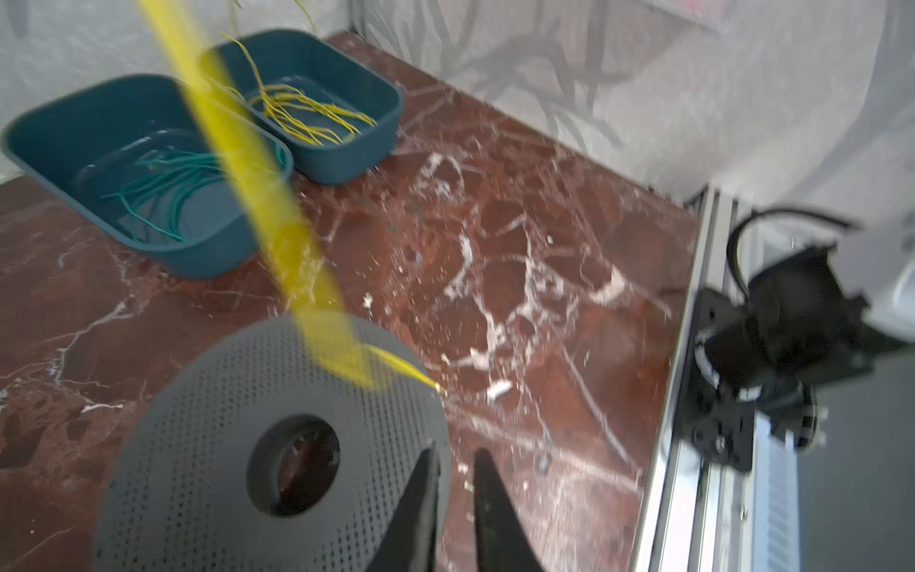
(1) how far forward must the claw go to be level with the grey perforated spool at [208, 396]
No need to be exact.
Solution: 4 inches
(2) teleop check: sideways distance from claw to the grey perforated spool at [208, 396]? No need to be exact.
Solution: 6 inches to the left
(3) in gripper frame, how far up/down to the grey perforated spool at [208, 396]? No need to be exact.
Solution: 3 inches down
